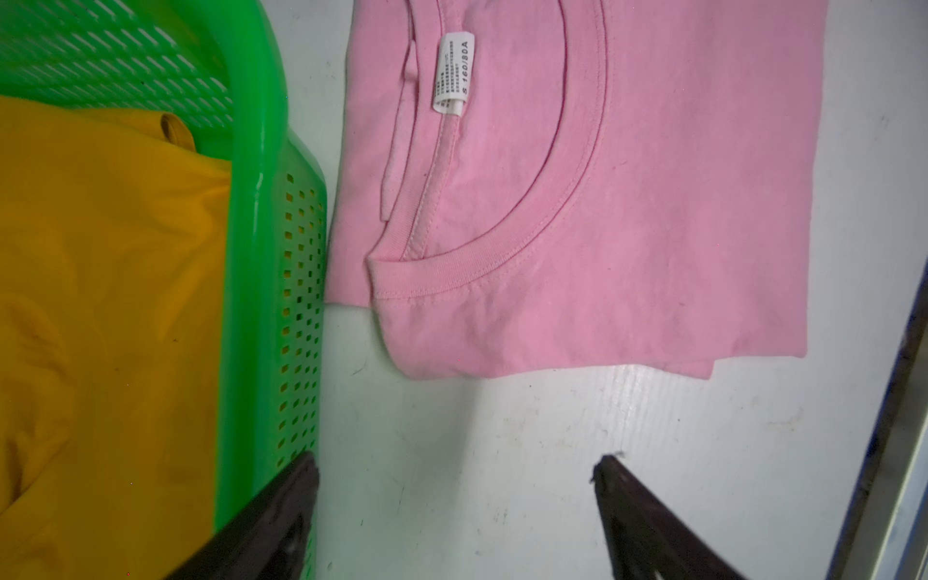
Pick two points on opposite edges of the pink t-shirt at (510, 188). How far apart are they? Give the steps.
Actual size ≈ 23.1 cm
Edge pixels: (340, 188), (811, 188)
Apparent size = 811 − 340 = 471 px
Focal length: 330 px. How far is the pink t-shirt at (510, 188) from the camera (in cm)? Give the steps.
Depth = focal length × actual size / apparent size = 330 × 23.1 / 471 = 16.2 cm
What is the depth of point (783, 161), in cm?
15.3
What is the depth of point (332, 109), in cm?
17.9
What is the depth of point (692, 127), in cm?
15.6
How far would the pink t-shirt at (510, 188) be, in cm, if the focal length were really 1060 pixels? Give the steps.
Depth = focal length × actual size / apparent size = 1060 × 23.1 / 471 = 52.0 cm
